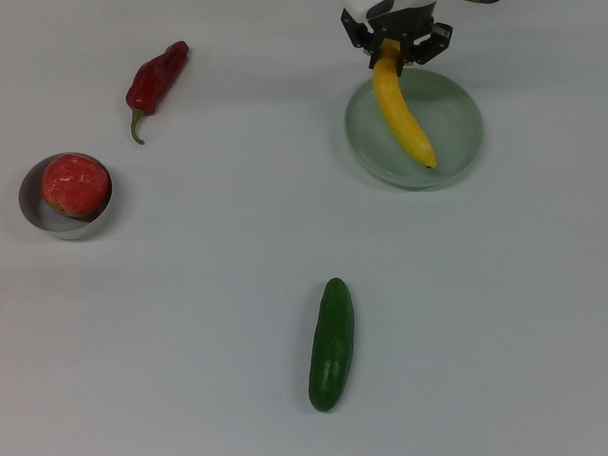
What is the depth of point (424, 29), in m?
0.81
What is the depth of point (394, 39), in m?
0.84
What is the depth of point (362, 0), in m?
0.70
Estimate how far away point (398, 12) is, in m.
0.76
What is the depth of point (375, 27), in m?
0.83
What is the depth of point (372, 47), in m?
0.87
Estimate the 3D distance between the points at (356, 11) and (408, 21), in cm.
8.7
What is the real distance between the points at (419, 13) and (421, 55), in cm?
10.1
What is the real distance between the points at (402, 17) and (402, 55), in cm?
10.4
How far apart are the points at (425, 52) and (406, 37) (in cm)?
4.3
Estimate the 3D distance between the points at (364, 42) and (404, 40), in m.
0.07
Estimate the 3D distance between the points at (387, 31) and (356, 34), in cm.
4.9
